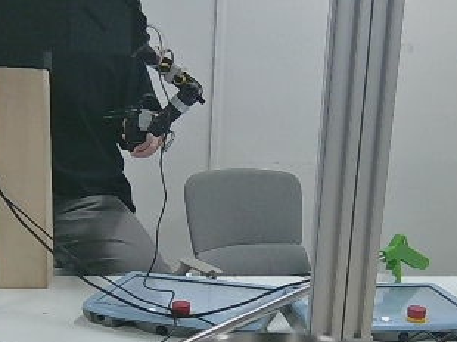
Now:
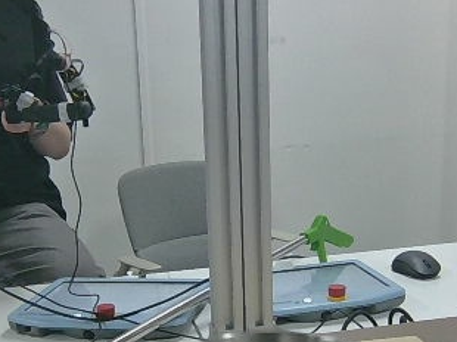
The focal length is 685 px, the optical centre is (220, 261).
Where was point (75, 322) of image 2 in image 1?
[150, 316]
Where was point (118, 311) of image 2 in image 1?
[193, 310]
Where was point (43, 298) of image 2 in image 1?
[118, 288]
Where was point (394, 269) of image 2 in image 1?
out of view
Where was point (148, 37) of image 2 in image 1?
[227, 42]
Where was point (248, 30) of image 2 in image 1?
[383, 33]
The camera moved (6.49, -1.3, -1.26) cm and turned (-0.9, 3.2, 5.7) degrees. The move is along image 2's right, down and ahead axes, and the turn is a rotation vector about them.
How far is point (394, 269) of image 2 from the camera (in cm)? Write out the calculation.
Same point in image 1: out of view, so can't triangulate
Depth ≈ 136.1 cm
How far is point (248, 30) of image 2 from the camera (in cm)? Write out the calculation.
Same point in image 1: (383, 33)
Lens distortion: small
With the camera's turn undone = (383, 33) rotated by (0.9, -3.2, -5.7) degrees = (320, 10)
Parallax in x = 320 − 248 = 72 px
Pixels from centre = 320 − 220 = 100 px
Depth = (focal length × move right − pixels from centre × move ahead) ÷ parallax = (685 × 6.49 − 100 × (-1.26)) ÷ 72 = (4445.65 − (-126)) ÷ 72 = 4571.65 ÷ 72 = 63.5 cm
